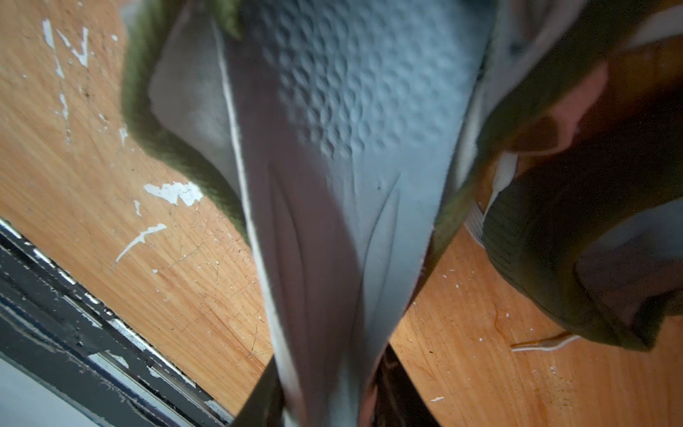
* **point 108,279 distance to camera (cm):** 17.2
* **point 544,300 distance from viewpoint (cm):** 10.5
* **distance camera to point 419,343 (cm):** 18.9
* **point 159,279 distance to camera (cm):** 17.1
* **farther from camera (point 71,368 vs point 507,322):** point 71,368
* **camera range to point 582,323 (cm):** 9.8
* **Distance (point 419,343, point 71,368) (cm):** 30.4
